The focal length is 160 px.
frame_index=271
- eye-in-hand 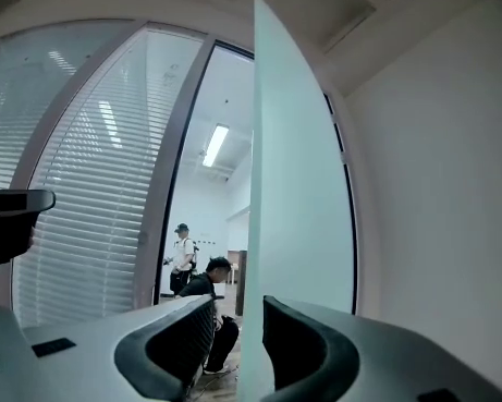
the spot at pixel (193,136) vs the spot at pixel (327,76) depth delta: 207.4 centimeters
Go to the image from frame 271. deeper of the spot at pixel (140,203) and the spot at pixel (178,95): the spot at pixel (178,95)
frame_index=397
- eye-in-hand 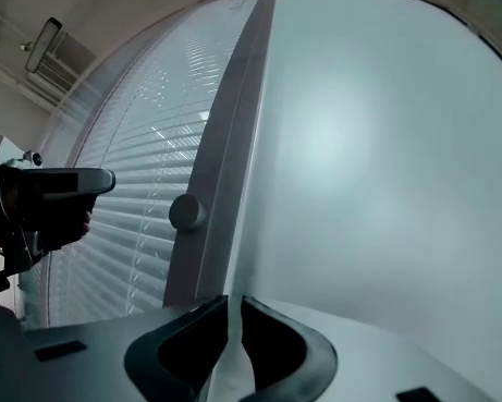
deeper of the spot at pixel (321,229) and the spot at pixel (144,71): the spot at pixel (144,71)
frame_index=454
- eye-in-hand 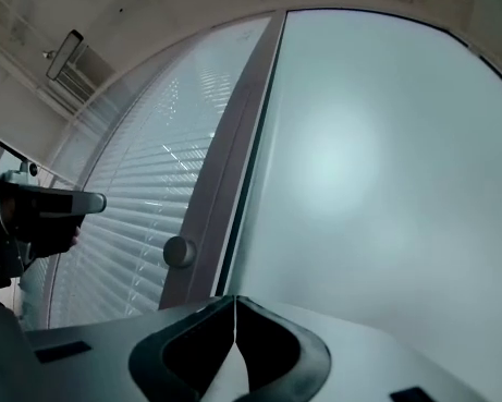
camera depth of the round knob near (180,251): 13.7 centimeters
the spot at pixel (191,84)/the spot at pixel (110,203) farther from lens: the spot at pixel (191,84)
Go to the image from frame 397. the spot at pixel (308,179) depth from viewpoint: 14.6 centimeters
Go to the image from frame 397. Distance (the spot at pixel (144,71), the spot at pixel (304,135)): 50.8 centimeters
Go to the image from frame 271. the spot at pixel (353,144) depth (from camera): 104.6 centimeters
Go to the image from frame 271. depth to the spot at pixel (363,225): 82.7 centimeters
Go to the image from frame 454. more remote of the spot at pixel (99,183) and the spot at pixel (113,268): the spot at pixel (99,183)
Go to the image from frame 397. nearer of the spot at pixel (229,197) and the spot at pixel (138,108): the spot at pixel (229,197)
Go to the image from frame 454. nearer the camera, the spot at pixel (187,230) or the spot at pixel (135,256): the spot at pixel (187,230)
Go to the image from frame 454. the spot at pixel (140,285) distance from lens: 17.1 centimeters
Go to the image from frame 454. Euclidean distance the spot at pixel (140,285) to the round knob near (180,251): 10.9 centimeters
